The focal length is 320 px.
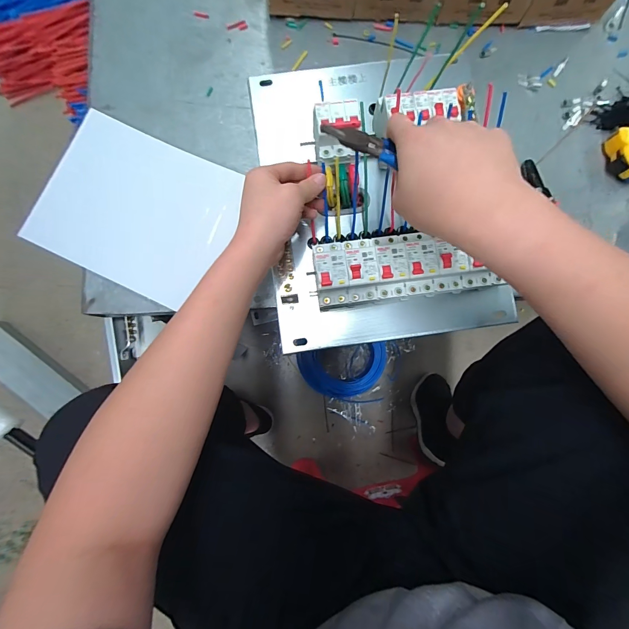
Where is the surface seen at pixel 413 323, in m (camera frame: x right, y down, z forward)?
(0.140, 0.013, 0.454)

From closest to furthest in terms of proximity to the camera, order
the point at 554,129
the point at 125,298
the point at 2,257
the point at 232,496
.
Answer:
the point at 232,496, the point at 125,298, the point at 554,129, the point at 2,257

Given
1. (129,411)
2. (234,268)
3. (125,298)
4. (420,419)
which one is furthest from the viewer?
(420,419)

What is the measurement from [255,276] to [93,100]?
417 millimetres

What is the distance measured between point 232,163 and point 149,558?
464 millimetres

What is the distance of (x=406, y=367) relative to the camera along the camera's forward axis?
882 millimetres

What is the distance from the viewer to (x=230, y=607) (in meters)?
0.324

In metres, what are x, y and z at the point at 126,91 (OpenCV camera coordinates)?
(-0.281, -0.334, 0.480)

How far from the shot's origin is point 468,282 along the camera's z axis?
0.398 metres

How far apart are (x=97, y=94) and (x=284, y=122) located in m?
0.286

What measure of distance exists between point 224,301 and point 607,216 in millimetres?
573

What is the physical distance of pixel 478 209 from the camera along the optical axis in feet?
0.738

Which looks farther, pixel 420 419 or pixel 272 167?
pixel 420 419

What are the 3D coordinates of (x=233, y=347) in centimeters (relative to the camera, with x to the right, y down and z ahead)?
(-8.0, 3.2, 31.6)

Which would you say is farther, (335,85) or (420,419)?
(420,419)

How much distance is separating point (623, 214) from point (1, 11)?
1.619m

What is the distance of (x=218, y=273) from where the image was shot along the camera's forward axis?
1.004 ft

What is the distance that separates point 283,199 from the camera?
1.103 ft

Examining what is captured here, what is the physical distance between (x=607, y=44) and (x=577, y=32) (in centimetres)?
5.5

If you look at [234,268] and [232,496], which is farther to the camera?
[232,496]

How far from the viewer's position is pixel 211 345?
0.291 meters

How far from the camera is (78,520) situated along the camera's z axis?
0.212m

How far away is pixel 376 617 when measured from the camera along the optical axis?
339 millimetres
